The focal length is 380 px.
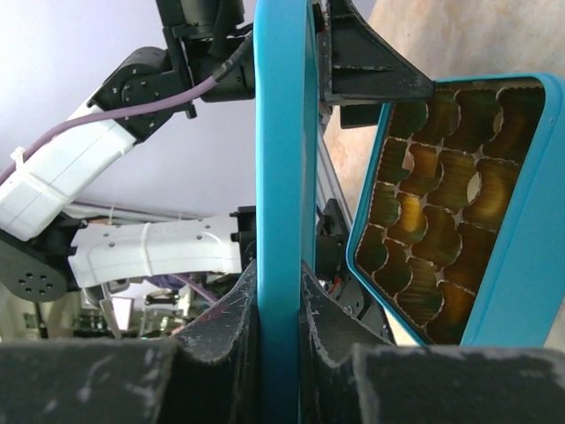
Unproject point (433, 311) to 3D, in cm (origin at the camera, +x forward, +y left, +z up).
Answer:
(27.4, -11.0, -7.2)

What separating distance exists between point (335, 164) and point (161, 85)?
0.337m

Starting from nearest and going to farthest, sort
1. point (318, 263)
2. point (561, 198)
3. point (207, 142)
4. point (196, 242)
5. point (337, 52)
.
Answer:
1. point (561, 198)
2. point (337, 52)
3. point (196, 242)
4. point (318, 263)
5. point (207, 142)

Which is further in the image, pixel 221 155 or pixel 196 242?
pixel 221 155

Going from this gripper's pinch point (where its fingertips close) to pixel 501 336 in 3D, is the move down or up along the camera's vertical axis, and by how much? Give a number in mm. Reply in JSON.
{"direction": "down", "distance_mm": 50}

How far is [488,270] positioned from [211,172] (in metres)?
0.639

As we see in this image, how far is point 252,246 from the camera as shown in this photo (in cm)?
45.3

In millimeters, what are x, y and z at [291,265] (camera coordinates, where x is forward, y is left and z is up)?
(92, -2, -13)

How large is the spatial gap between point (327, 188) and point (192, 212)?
1.141 ft

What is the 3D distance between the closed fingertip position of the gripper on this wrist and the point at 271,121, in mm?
75

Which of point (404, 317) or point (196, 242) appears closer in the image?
point (404, 317)

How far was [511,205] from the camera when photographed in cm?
19.8

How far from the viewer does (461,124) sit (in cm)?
28.3

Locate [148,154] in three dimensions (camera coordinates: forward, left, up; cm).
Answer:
(73.4, 25.5, 11.0)

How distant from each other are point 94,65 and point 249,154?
0.994 ft

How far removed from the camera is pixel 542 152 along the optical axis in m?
0.186

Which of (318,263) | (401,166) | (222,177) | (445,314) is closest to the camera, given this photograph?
(445,314)

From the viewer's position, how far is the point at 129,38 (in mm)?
593

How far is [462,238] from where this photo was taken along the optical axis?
27.2 cm

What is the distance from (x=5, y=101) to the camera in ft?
2.083

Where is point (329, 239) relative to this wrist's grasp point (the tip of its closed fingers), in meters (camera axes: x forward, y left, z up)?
(0.375, -0.065, -0.017)

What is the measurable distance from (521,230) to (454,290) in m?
0.084

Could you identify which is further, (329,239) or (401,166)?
(329,239)

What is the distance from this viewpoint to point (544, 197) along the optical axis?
194mm

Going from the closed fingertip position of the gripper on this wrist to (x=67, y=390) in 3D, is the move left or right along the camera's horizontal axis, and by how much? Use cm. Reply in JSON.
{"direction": "left", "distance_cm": 1.7}

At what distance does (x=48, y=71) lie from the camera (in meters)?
0.613
